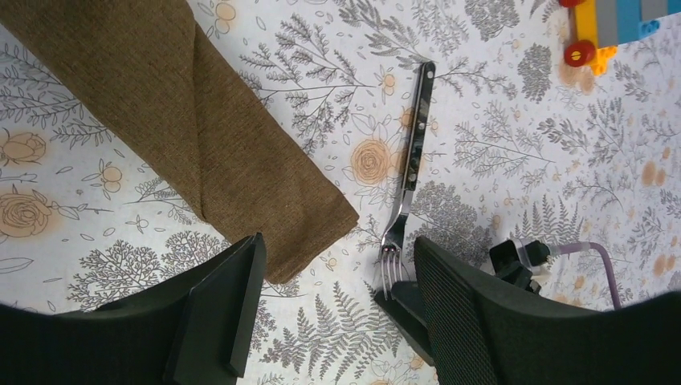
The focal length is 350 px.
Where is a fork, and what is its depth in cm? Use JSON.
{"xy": [393, 236], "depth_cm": 32.1}
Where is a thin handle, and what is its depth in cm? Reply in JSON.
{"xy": [426, 74], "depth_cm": 30.7}
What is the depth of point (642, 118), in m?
0.49
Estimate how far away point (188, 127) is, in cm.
20.6
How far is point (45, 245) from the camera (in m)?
0.21
